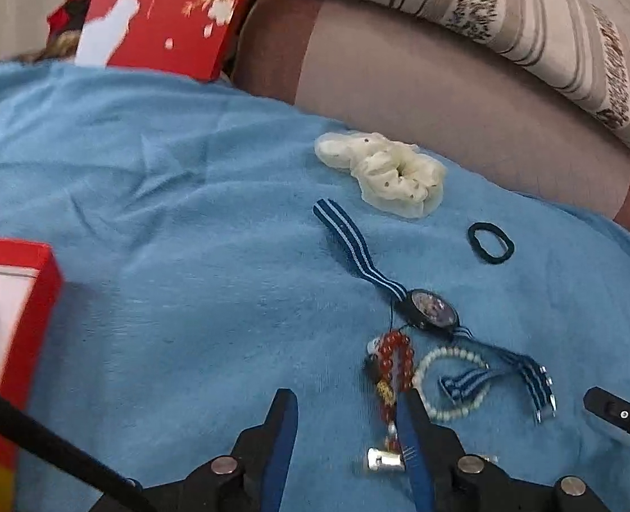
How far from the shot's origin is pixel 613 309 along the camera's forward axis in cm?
31.0

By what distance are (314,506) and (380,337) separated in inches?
4.19

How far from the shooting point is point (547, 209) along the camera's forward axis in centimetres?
45.5

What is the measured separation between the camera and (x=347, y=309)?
0.689 feet

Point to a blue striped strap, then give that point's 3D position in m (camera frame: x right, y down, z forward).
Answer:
(430, 309), at (0.077, 0.035, 0.220)

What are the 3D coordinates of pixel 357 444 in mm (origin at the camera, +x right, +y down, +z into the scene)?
(20, 94, 154)

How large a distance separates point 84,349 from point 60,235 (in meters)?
0.095

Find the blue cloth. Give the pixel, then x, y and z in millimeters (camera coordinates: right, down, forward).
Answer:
(155,226), at (-111, -24, 223)

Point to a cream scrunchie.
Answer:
[386, 170]

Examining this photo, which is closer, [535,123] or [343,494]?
[343,494]

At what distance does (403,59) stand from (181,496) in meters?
0.495

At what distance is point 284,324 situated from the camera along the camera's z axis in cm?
19.1

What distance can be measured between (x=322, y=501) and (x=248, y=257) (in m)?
0.149

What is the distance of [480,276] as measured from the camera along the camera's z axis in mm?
271

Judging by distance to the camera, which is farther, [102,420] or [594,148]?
[594,148]

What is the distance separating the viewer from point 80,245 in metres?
0.193

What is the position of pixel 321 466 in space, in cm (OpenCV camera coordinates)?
(0.1, 9.9, 14.2)

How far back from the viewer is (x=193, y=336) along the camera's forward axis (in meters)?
0.171

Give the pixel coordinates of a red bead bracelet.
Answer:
(394, 367)

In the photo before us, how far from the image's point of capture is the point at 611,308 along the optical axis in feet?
1.020

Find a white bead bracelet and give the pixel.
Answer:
[418,381]

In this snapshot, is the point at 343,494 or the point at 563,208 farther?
the point at 563,208

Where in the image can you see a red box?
[37,293]
